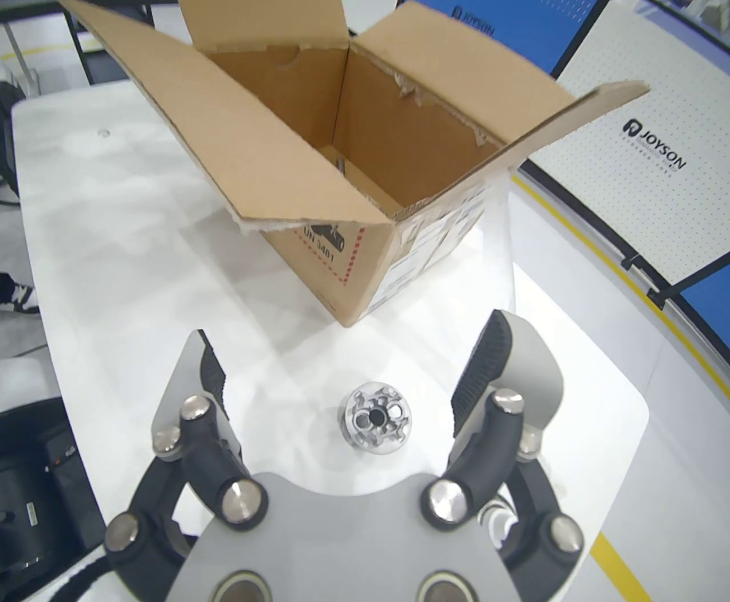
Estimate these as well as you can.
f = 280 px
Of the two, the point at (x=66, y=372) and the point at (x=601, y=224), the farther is the point at (x=601, y=224).
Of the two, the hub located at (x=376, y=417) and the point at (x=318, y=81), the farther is the point at (x=318, y=81).
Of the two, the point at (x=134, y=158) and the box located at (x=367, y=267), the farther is the point at (x=134, y=158).
